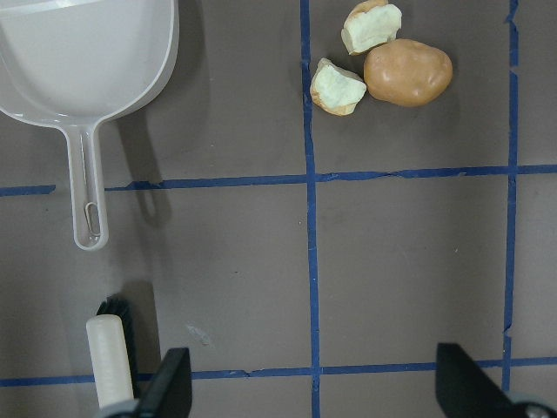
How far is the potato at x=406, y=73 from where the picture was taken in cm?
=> I'd say 43 centimeters.
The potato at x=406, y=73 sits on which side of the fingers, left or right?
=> Right for the potato at x=406, y=73.
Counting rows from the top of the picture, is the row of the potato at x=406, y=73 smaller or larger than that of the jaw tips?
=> The row number is smaller for the potato at x=406, y=73.
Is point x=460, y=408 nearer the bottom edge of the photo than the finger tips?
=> Yes.
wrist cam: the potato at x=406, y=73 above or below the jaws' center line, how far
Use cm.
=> Just 17 centimeters up.
